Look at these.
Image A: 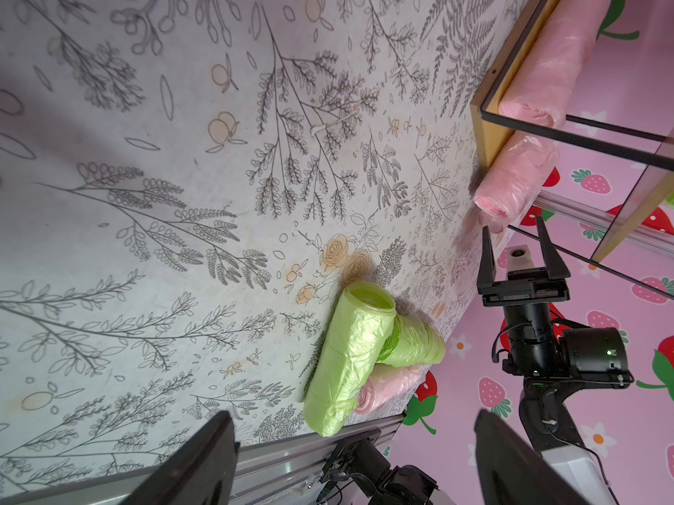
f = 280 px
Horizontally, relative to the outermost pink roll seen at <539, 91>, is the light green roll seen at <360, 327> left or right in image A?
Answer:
Left
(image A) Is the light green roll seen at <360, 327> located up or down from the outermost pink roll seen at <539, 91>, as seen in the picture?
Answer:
Down
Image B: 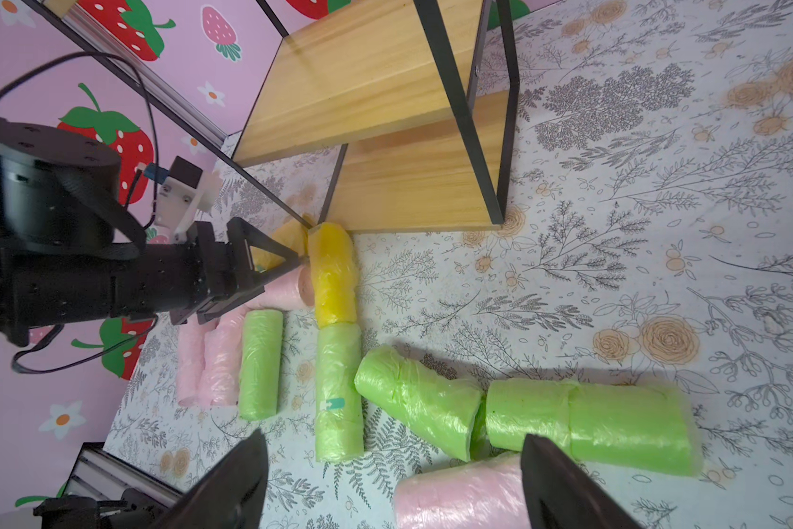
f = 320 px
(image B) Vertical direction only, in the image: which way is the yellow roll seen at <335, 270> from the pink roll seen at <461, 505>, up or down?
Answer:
Up
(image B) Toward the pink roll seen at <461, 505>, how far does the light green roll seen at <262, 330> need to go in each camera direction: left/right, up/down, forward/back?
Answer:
Right by 24.0 cm, down by 10.6 cm, back by 19.1 cm
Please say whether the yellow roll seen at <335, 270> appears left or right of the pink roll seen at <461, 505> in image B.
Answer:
Left
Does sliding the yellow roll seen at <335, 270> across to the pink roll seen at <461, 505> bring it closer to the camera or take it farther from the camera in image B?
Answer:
Closer
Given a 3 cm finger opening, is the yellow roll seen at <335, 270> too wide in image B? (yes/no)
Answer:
Yes
